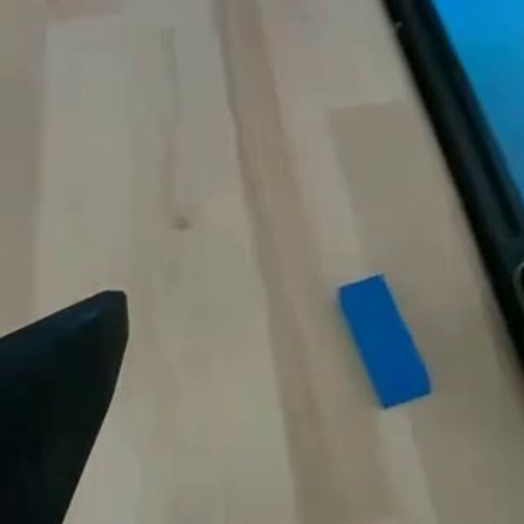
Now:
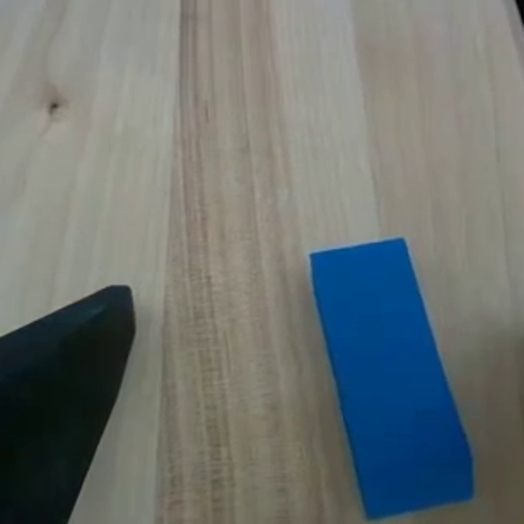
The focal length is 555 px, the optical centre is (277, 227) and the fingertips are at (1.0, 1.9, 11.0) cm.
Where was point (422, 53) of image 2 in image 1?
[379, 165]
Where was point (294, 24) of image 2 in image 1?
[304, 157]
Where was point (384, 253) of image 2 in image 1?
[373, 282]
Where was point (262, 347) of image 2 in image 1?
[322, 340]
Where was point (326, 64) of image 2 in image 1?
[326, 179]
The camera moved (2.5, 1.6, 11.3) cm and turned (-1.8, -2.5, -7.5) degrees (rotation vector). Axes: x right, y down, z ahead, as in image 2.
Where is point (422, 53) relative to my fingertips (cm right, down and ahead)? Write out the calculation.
Match in image 1: (379, 165)
Lens distortion: small
Corrected for the turn = (379, 165) rotated by (1.8, 2.5, 7.5) degrees = (413, 162)
Shift in y = 162 − 53 = 109 px
Pixels from centre = 162 − 227 = -65 px
Depth = (focal length × move down − pixels from centre × move ahead) ÷ shift = (555 × 1.6 − (-65) × 11.3) ÷ 109 = (888 − (-734.5)) ÷ 109 = 1622.5 ÷ 109 = 14.9 cm
Right of the camera = (x − centre x) × depth ÷ focal length = (422 − 277) × 14.9 ÷ 555 = 3.9 cm
Down from the camera = (y − centre y) × depth ÷ focal length = (53 − 227) × 14.9 ÷ 555 = -4.7 cm
Offset = (right, down, depth) − fingertips = (3.9, -4.7, 14.9) − (1.0, 1.9, 11.0) = (2.9, -6.6, 3.9) cm
Between the fingers? no
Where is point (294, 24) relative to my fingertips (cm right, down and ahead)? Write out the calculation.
Match in image 1: (304, 157)
Lens distortion: small
Corrected for the turn = (304, 157) rotated by (1.8, 2.5, 7.5) degrees = (339, 145)
Shift in y = 145 − 24 = 121 px
Pixels from centre = 145 − 227 = -82 px
Depth = (focal length × move down − pixels from centre × move ahead) ÷ shift = (555 × 1.6 − (-82) × 11.3) ÷ 121 = (888 − (-926.6)) ÷ 121 = 1814.6 ÷ 121 = 15.0 cm
Right of the camera = (x − centre x) × depth ÷ focal length = (294 − 277) × 15.0 ÷ 555 = 0.5 cm
Down from the camera = (y − centre y) × depth ÷ focal length = (24 − 227) × 15.0 ÷ 555 = -5.5 cm
Offset = (right, down, depth) − fingertips = (0.5, -5.5, 15.0) − (1.0, 1.9, 11.0) = (-0.5, -7.4, 4.0) cm
Between the fingers? no
